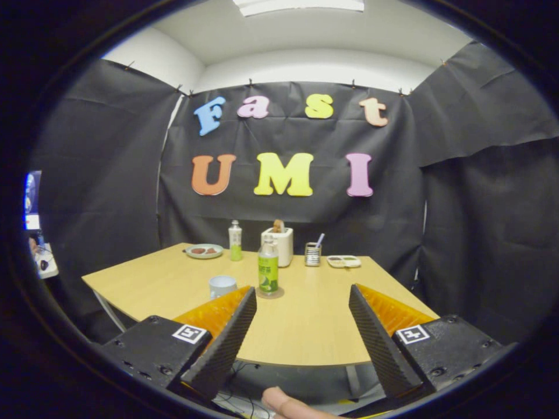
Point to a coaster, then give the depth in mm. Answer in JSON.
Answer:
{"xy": [271, 294], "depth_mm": 543}

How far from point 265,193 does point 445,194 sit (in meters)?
1.07

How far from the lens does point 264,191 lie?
1117 millimetres

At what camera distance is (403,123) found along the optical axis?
0.98 metres

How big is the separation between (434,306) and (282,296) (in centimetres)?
101.0

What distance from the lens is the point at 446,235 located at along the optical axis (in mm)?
719

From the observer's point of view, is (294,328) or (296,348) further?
(294,328)

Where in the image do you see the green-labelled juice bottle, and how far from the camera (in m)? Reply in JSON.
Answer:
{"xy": [269, 271], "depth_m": 0.544}

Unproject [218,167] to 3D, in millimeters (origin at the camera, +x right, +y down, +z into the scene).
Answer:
(-402, -312, 1151)

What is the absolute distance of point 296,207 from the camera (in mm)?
1088

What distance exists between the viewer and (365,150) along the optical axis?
3.396 ft

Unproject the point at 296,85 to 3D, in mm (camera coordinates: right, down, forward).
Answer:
(83, -1051, 1089)

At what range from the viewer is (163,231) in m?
1.18

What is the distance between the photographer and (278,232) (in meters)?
0.88

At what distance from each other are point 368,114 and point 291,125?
1.795 ft

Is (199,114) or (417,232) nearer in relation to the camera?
(417,232)

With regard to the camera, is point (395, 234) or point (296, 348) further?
point (395, 234)

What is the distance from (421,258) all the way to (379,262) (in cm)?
31.0

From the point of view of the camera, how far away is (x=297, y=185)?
1095 mm
